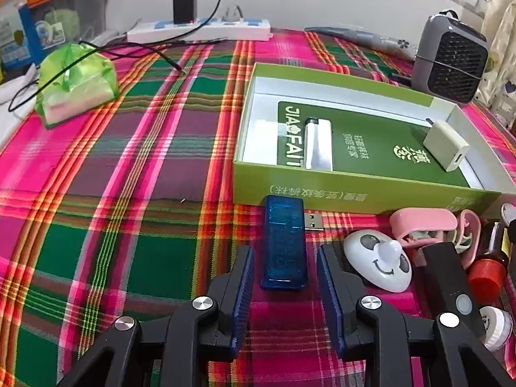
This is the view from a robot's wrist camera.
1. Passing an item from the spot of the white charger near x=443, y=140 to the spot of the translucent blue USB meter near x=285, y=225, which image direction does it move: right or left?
Left.
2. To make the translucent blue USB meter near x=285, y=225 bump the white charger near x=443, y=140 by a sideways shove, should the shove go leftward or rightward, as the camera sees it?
Rightward.
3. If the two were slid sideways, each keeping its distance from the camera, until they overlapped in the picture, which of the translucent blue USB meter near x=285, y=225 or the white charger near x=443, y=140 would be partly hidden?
The white charger.
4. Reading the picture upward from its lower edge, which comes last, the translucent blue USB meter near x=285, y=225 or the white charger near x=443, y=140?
The white charger.
